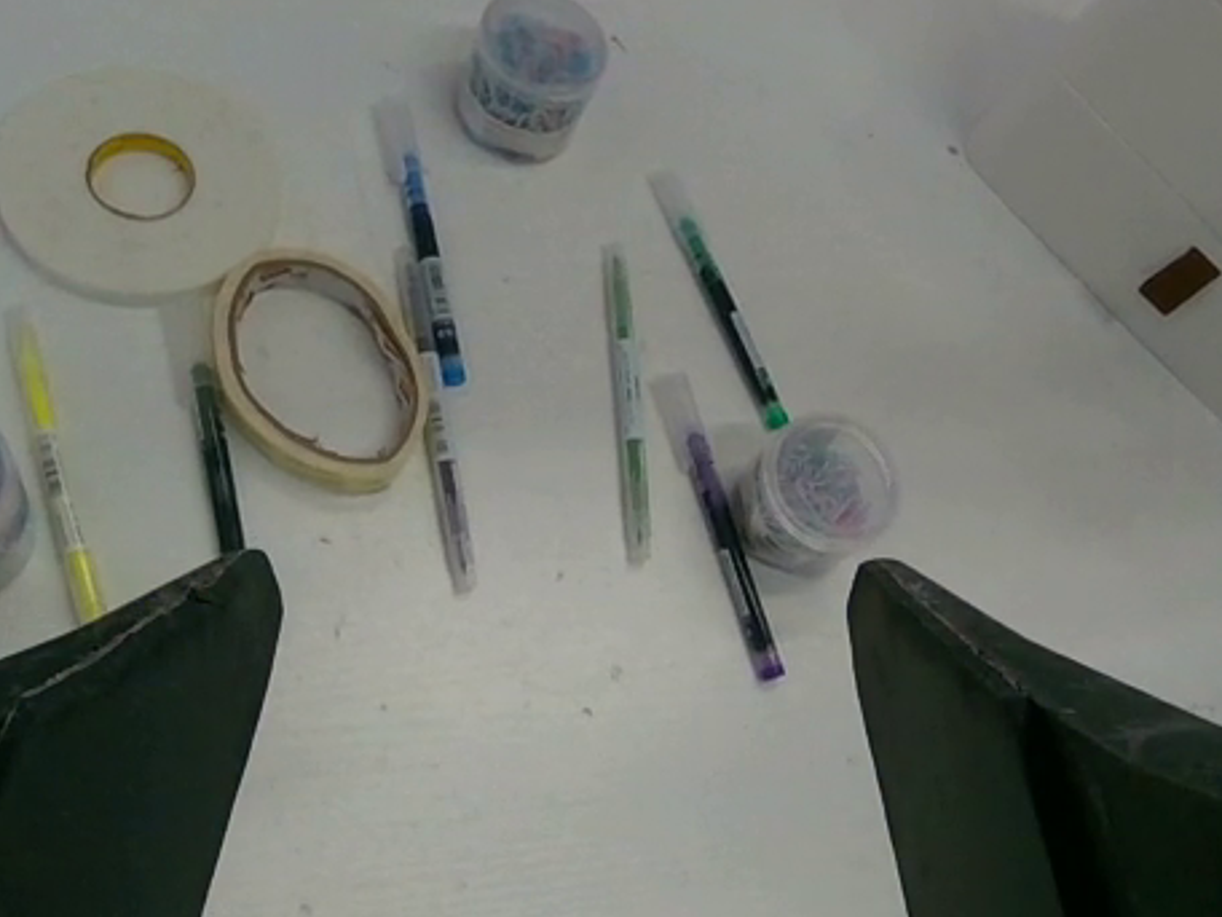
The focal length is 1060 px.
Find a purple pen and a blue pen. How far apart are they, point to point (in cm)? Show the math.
Purple pen: at (673, 395), depth ≈ 48.1 cm
Blue pen: at (397, 140), depth ≈ 48.1 cm
Gap in the image plane ≈ 17.2 cm
Depth gap = 48.1 - 48.1 = 0.0 cm
Distance = sqrt(gap in the image plane^2 + depth gap^2) = sqrt(17.2^2 + 0.0^2) = 17.2 cm
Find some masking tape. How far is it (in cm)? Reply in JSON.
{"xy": [280, 269], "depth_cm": 42.8}
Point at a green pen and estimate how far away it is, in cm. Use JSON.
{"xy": [620, 301], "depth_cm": 48.7}
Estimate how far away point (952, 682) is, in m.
0.106
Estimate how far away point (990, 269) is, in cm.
57.9
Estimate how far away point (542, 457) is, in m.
0.449
